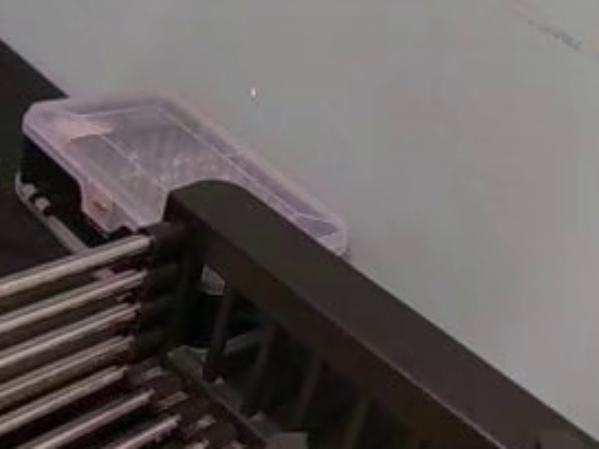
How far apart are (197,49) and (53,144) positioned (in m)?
0.107

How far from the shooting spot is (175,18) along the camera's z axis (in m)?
0.504

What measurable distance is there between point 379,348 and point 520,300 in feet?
0.369

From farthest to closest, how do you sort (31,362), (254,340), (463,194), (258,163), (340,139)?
(258,163) > (340,139) > (463,194) > (254,340) > (31,362)

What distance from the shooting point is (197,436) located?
1.102ft

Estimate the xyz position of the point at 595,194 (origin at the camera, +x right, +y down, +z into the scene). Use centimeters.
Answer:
(11.8, -1.2, 33.5)

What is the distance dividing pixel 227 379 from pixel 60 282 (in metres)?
0.084

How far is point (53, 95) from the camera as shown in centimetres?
58.5

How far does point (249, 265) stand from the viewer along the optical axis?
314 mm

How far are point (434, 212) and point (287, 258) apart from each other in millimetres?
105

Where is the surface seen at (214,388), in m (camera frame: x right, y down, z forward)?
(-0.033, 0.065, 0.351)

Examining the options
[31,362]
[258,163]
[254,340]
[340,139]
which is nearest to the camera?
[31,362]

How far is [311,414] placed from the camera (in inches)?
12.44

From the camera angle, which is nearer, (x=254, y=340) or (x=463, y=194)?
(x=254, y=340)

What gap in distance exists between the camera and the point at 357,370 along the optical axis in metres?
0.289

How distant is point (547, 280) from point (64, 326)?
7.58 inches

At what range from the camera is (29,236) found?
44.1cm

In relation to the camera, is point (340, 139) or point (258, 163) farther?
point (258, 163)

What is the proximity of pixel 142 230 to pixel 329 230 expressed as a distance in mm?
114

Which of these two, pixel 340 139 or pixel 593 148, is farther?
pixel 340 139

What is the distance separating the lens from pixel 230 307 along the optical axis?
330 millimetres

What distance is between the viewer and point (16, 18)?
63.0cm

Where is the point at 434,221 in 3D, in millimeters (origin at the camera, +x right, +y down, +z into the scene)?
(63, -2, 397)
